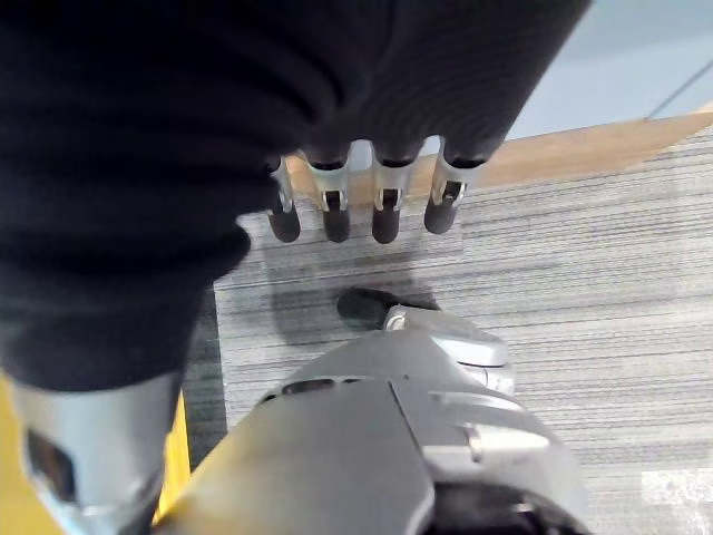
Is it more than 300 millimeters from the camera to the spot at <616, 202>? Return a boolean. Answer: True
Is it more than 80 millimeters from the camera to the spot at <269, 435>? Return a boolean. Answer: True
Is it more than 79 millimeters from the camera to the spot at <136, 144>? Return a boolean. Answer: False
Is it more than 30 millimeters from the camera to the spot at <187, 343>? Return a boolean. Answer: True
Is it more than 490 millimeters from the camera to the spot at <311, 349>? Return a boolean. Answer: True
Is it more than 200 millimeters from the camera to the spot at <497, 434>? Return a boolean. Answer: False
